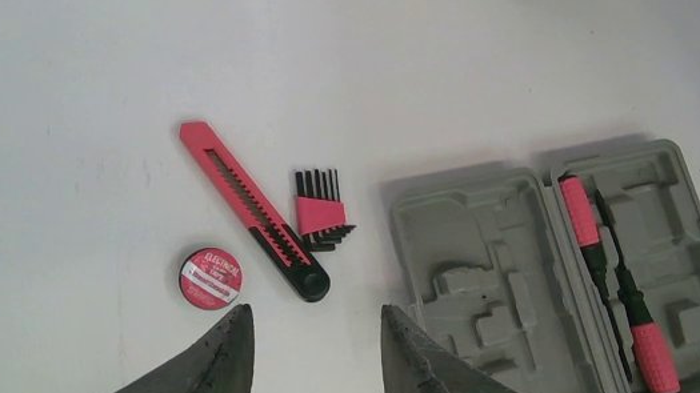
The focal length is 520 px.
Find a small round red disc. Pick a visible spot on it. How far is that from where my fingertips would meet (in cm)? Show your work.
Where the fingertips would meet: at (316, 319), depth ≈ 14.9 cm
Small round red disc: at (211, 276), depth ≈ 35.4 cm
Forward = object depth - fingertip depth = 35.4 - 14.9 = 20.5 cm
Right of the fingertips ≈ -7.4 cm
Down from the fingertips ≈ -0.4 cm
Distance = √(forward² + right² + down²) = √(20.5² + (-7.4)² + (-0.4)²) = 21.8 cm
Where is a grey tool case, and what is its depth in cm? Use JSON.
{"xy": [502, 289], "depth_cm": 38.0}
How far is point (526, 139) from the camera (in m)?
0.421
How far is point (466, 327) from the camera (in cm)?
37.2
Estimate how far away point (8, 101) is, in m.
0.369
